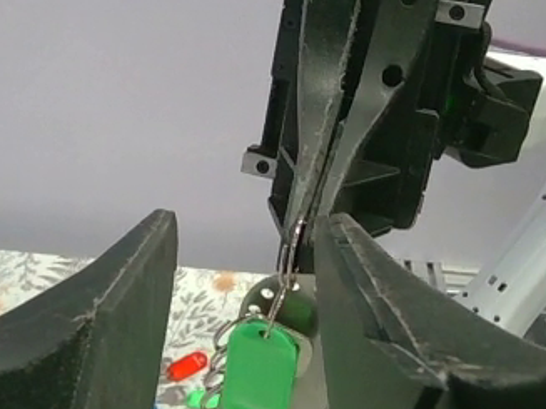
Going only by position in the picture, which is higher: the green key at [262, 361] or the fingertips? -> the fingertips
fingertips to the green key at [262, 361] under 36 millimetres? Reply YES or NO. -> NO
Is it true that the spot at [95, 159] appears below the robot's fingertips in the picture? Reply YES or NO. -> NO
